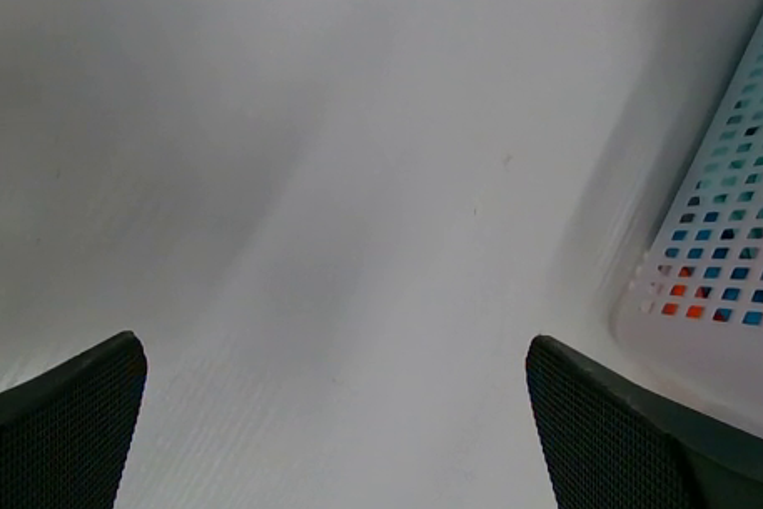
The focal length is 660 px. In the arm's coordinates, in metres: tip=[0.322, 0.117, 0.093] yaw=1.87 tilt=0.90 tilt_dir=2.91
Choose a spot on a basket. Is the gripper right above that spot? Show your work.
Basket: at (732, 301)
Spot straight below the gripper: (204, 295)
Gap right in the image ≈ 0.216 m
Gap up in the image ≈ -0.012 m
Image right, in the arm's axes = (cos(yaw), sin(yaw)) = (cos(1.87), sin(1.87)) = (-0.295, 0.956)
Image up, in the arm's axes = (-sin(yaw), cos(yaw)) = (-0.956, -0.295)
Move = gap right × image right + gap up × image up = 0.216 × (-0.295, 0.956) + (-0.012) × (-0.956, -0.295) = (-0.052, 0.210) m
Goal = tip + move = (0.322, 0.117) + (-0.052, 0.210) = (0.270, 0.327) m
Length of the move = √((-0.052)² + 0.210²) = 0.216 m
Lined up (within 0.02 m)? 0.216 ≥ 0.02, so no
